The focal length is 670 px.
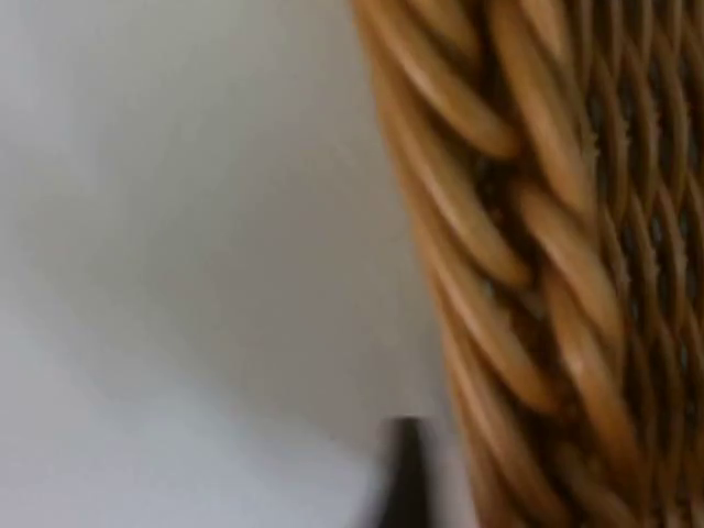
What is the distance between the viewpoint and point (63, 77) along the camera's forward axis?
4.56 inches

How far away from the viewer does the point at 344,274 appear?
13.0 centimetres

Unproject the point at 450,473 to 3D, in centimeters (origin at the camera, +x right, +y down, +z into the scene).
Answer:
(1.7, 3.6, 12.4)

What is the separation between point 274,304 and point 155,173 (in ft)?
0.105

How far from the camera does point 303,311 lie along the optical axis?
5.11 inches

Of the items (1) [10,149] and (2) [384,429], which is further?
(2) [384,429]

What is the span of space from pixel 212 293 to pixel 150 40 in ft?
0.150

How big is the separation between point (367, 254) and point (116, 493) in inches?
2.58

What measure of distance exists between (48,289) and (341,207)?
54 mm

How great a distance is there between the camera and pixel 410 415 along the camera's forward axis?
136 millimetres

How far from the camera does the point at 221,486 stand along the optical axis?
13.2cm

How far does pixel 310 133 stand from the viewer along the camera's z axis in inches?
4.93

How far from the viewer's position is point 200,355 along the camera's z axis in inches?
5.01

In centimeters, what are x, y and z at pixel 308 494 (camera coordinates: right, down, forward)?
(-1.0, 4.4, 13.5)

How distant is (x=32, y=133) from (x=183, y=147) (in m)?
0.025

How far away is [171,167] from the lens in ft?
0.398

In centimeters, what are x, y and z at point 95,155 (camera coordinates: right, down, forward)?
(-4.6, -2.1, 11.9)

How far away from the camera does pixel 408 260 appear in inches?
5.20

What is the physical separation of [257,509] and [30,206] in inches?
2.79
